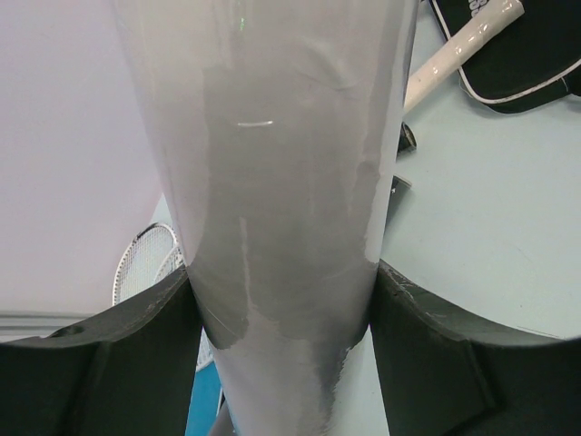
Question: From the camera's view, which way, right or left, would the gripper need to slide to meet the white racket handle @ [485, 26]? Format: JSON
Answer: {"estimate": "right"}

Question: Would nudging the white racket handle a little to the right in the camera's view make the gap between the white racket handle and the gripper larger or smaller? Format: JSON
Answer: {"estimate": "larger"}

